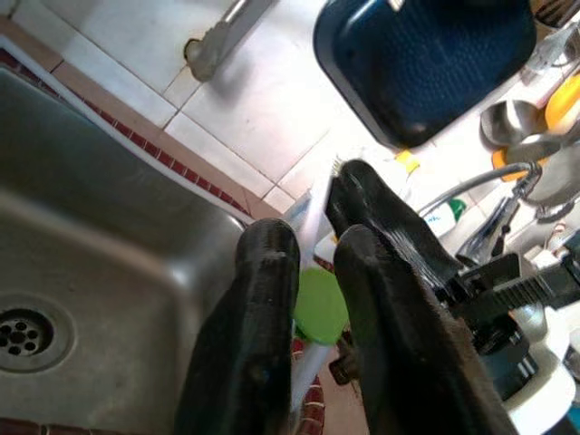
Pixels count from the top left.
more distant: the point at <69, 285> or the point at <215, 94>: The point at <215, 94>
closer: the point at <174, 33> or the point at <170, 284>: The point at <174, 33>
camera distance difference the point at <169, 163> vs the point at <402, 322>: 0.362 m
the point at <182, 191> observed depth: 0.439 m
